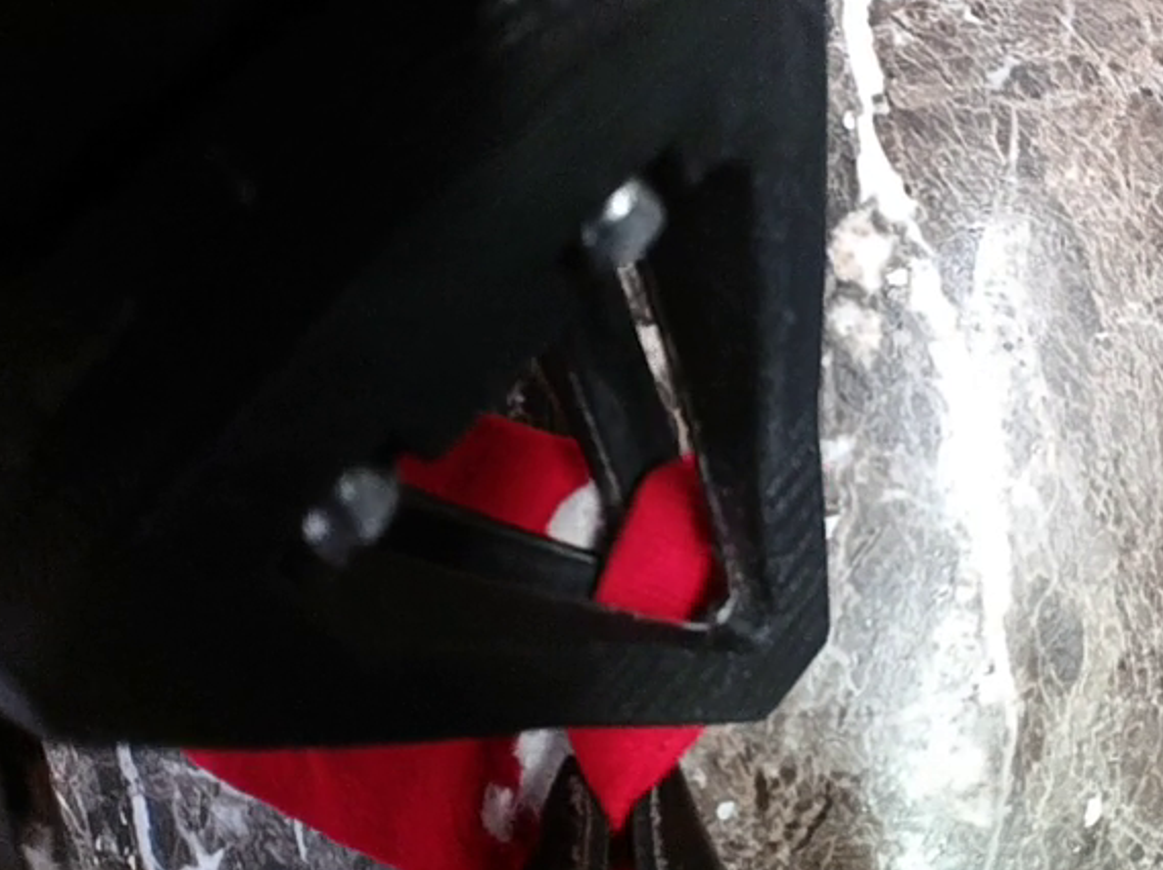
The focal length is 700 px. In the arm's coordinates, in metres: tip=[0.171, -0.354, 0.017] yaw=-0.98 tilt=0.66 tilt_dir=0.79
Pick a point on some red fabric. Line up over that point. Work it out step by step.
Red fabric: at (405, 805)
Spot straight below the gripper: (628, 757)
Error right in the picture ≈ -0.036 m
Error up in the picture ≈ -0.010 m
Picture right, in the arm's axes = (cos(yaw), sin(yaw)) = (cos(-0.98), sin(-0.98)) = (0.557, -0.830)
Picture up, in the arm's axes = (-sin(yaw), cos(yaw)) = (0.830, 0.557)
Move = error right × picture right + error up × picture up = -0.036 × (0.557, -0.830) + (-0.010) × (0.830, 0.557) = (-0.028, 0.024) m
Goal = tip + move = (0.171, -0.354) + (-0.028, 0.024) = (0.143, -0.330) m
Length of the move = √((-0.028)² + 0.024²) = 0.037 m
Lined up before the move (within 0.02 m)? 0.037 ≥ 0.02, so no
